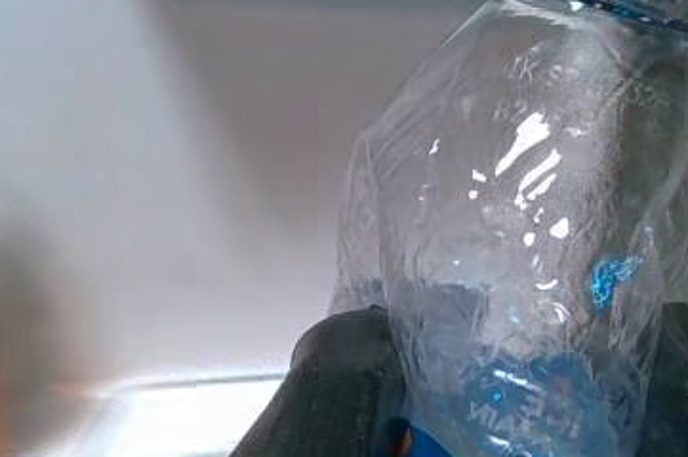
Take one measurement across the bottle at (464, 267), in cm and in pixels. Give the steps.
Real size ~ 3.9 cm
Opposite edges: (341, 246), (664, 302)
Size in the image = sqrt((664 - 341)**2 + (302 - 246)**2) = 328 px
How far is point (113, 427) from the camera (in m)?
0.267
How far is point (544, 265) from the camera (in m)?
0.078
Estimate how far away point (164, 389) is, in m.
0.279
